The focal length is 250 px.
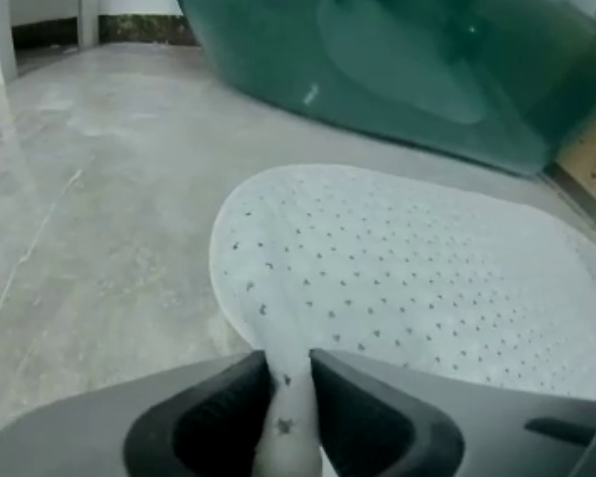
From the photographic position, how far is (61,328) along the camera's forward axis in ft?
0.30

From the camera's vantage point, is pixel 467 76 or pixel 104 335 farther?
pixel 467 76

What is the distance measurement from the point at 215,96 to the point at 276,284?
327 mm

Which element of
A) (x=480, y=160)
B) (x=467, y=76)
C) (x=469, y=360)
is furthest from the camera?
(x=480, y=160)

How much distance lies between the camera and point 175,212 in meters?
0.16

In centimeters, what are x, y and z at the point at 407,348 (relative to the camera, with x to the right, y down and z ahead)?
(6.0, 6.1, 12.9)

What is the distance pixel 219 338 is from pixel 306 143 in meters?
0.24

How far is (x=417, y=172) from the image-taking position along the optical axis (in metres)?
0.32

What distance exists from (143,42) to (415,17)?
769mm

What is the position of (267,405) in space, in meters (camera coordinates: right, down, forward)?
(-0.013, 0.074, 0.100)

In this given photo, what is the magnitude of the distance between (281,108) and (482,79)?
29.4 centimetres

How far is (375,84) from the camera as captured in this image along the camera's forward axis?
0.920ft

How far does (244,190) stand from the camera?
175 millimetres

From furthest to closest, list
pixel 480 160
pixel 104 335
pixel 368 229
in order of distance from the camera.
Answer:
pixel 480 160 → pixel 368 229 → pixel 104 335

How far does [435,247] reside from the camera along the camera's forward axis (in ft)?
0.65

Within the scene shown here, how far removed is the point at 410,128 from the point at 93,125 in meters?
0.41

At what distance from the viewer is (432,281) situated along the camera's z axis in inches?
6.69

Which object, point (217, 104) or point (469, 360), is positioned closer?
point (469, 360)

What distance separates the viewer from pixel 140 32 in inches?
21.26

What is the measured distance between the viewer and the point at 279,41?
25.3cm

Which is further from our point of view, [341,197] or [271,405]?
[341,197]

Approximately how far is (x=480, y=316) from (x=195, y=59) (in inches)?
26.67

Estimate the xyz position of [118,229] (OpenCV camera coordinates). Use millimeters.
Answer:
(-113, -5, 138)
